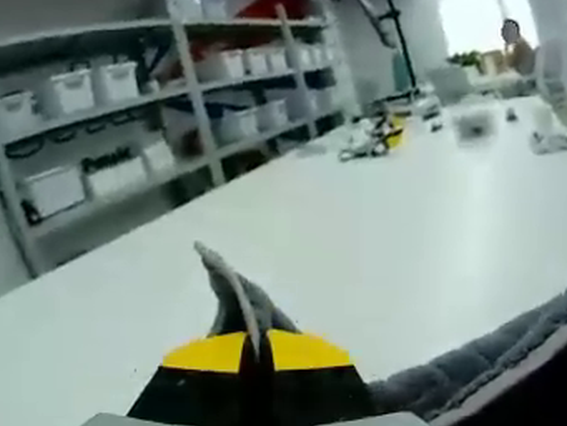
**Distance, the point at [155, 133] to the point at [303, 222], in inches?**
about 97.6 inches

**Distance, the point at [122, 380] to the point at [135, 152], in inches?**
about 104.7 inches

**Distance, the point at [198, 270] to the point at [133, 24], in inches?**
about 83.6 inches

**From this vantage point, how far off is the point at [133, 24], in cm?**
about 200.3 centimeters

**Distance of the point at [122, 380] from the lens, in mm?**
about 371 millimeters

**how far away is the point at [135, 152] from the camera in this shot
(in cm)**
about 271.7 centimeters

